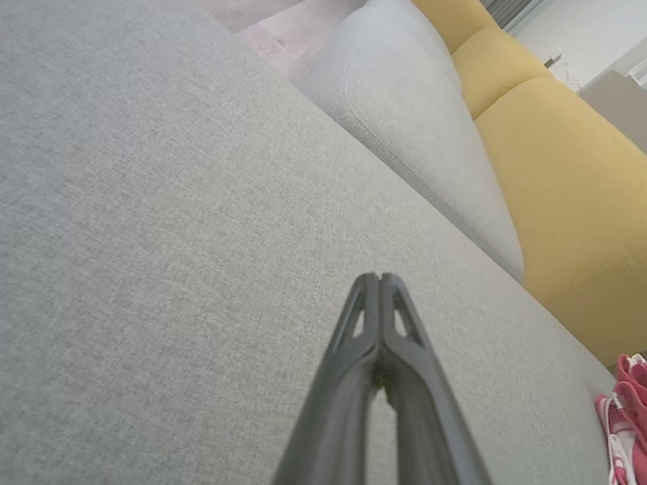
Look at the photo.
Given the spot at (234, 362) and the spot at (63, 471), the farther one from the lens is the spot at (234, 362).
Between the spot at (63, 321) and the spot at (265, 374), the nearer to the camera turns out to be the spot at (63, 321).
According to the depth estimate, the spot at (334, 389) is 6.8 centimetres from the camera.
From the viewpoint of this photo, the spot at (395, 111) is 70.5 centimetres away.
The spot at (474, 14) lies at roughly 252.8 centimetres from the camera.
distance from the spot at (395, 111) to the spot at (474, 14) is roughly 239.0 centimetres
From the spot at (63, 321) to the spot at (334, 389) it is 13.8 centimetres.
